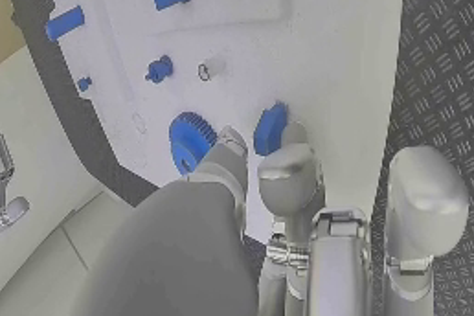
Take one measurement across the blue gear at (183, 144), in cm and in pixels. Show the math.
Physical span ≈ 3.8 cm
Edge pixels: (173, 158), (203, 120)
Span in pixels = √((203 - 173)² + (158 - 120)²) = 48 px
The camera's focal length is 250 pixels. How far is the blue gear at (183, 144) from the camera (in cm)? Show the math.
Distance = focal length × physical span / span in pixels = 250 × 3.8 / 48 = 19.8 cm
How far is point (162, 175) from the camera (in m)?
0.296
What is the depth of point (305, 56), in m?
0.112
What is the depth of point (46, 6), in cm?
25.9
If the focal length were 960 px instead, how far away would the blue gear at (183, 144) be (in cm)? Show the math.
Distance = focal length × physical span / span in pixels = 960 × 3.8 / 48 = 76.0 cm
